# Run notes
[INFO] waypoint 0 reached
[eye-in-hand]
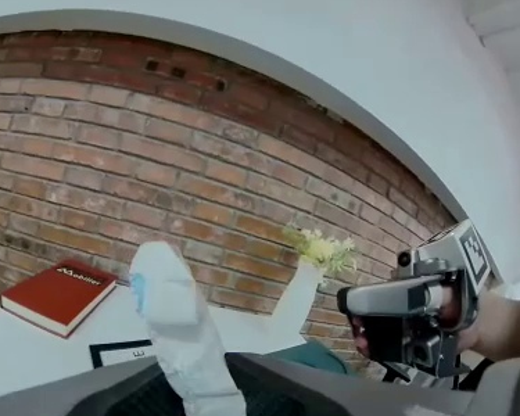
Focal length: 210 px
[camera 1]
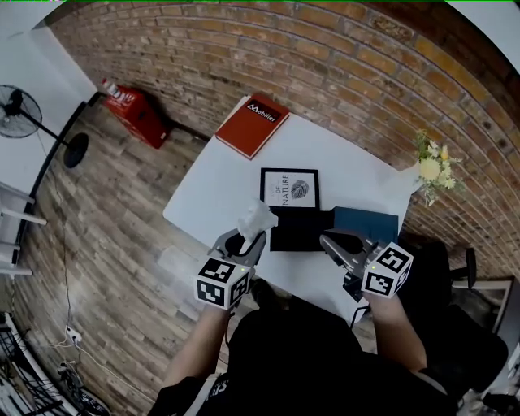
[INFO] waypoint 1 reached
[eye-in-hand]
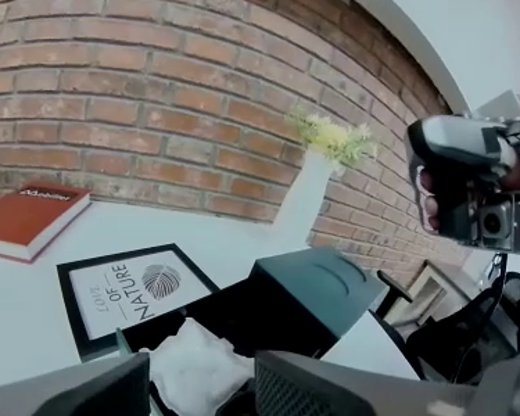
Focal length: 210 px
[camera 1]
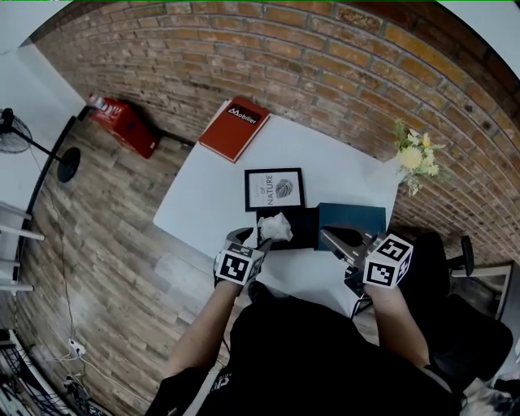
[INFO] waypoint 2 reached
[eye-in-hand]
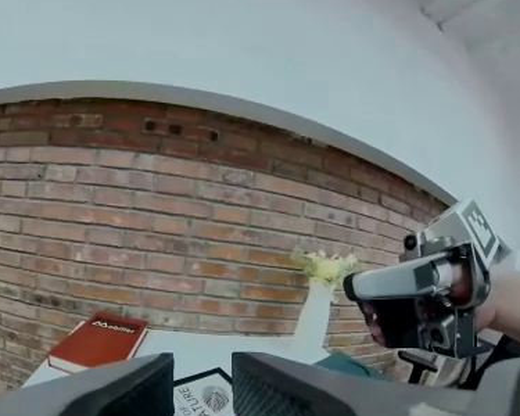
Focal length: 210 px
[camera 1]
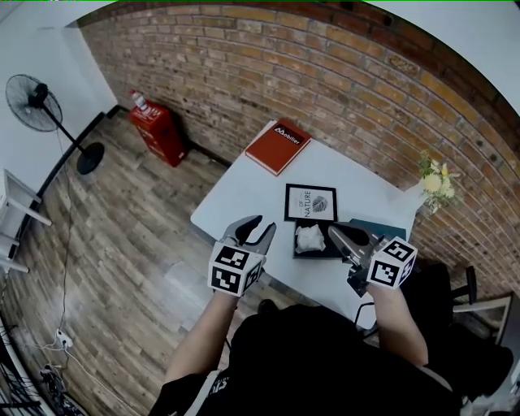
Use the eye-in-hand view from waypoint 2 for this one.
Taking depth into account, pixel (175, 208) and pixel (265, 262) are 33.2 centimetres apart.
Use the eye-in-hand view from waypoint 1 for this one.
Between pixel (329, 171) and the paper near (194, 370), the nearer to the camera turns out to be the paper near (194, 370).
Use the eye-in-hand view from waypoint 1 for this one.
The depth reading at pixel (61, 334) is 12.9 centimetres.
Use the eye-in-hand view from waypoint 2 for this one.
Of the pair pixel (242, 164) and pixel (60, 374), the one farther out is pixel (242, 164).
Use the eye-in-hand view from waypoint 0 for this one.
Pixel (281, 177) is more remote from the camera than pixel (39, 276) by 36.5 centimetres.
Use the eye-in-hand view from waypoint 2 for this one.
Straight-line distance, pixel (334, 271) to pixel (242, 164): 41.3 centimetres.
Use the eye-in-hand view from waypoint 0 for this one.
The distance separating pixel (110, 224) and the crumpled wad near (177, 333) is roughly 54.6 centimetres.
